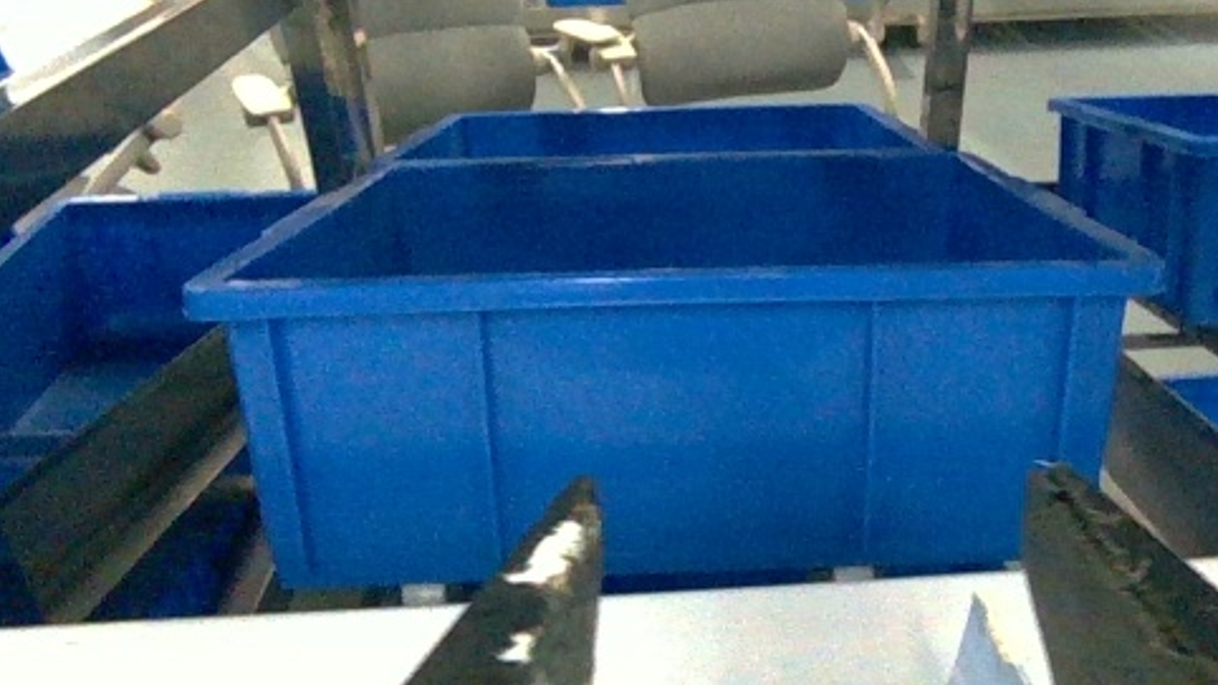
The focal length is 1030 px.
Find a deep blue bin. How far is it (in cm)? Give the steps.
Pixel: (809, 360)
Endpoints: (238, 379), (1114, 350)
Span in the image = √((1114 − 238)² + (379 − 350)²) = 876 px
Physical span ≈ 42.8 cm
Depth = focal length × physical span / span in the image = 1030 × 42.8 / 876 = 50.3 cm
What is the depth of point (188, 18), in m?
0.793
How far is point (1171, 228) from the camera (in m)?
0.901
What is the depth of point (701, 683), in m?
0.413
